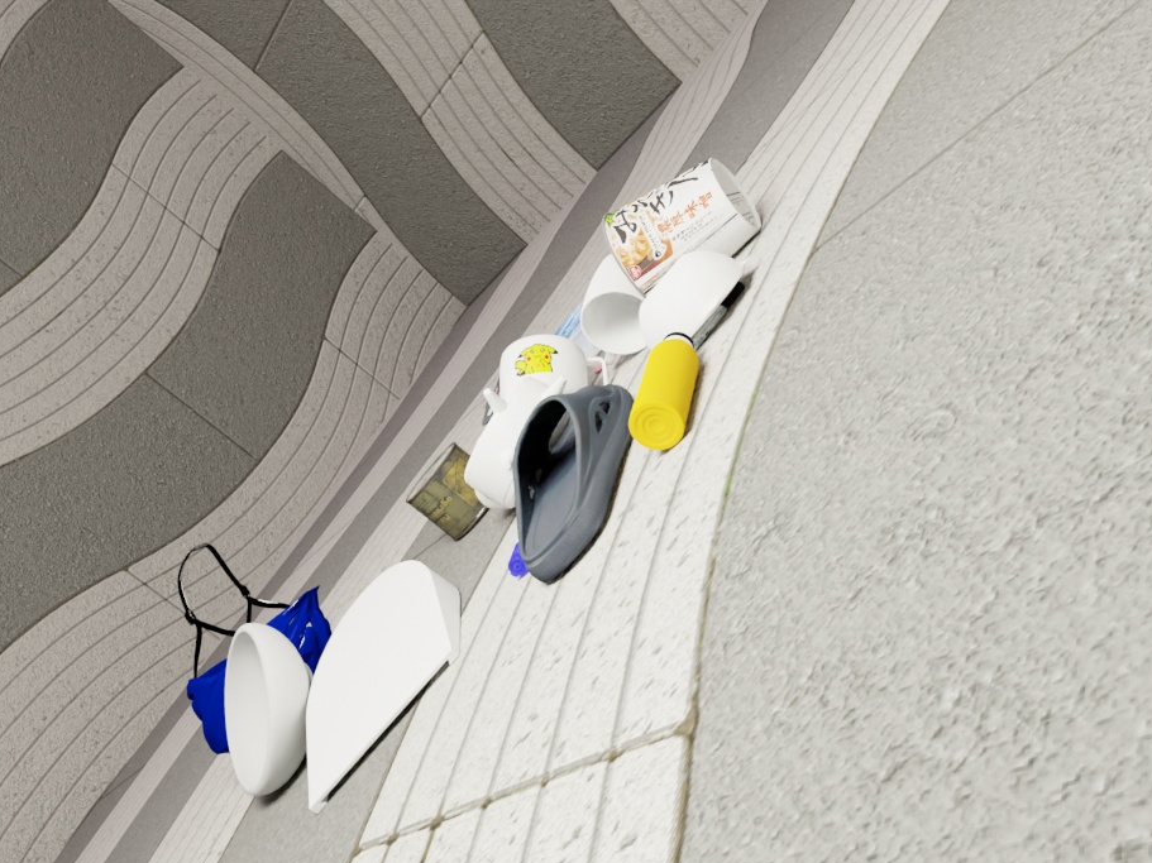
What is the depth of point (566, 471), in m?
0.954
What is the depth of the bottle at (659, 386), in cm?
94.0
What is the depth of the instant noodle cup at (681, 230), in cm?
117.1
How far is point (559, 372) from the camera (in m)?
1.203
